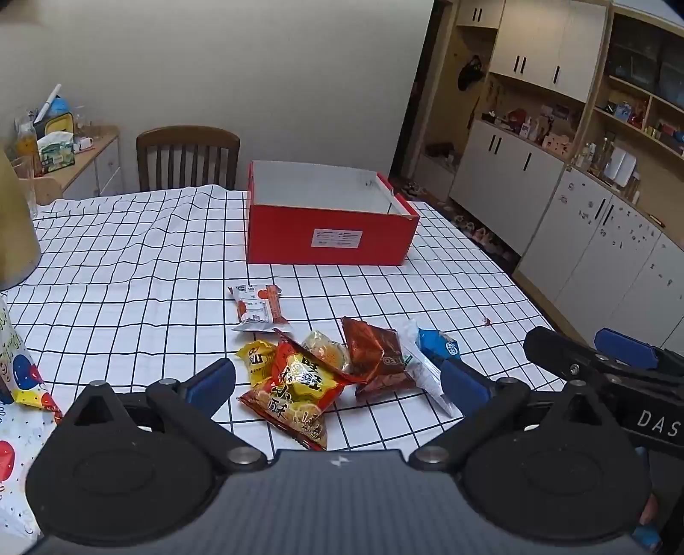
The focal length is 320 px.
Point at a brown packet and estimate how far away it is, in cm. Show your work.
Position in the image: (372, 359)
Edges: (371, 325), (385, 391)
Span in the image = sqrt((385 - 371)^2 + (391 - 325)^2) = 67 px
Real span: about 7.4 cm
Distance from the camera = focal length * real span / span in the image = 320 * 7.4 / 67 = 35.3 cm
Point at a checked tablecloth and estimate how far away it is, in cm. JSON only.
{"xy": [128, 265], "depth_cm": 43.1}
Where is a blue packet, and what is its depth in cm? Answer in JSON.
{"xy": [438, 344], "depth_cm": 37.4}
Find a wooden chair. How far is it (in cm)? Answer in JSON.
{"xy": [188, 156], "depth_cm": 113.1}
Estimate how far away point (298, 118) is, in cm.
121.0
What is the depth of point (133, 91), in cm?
87.2
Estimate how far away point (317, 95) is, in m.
1.171
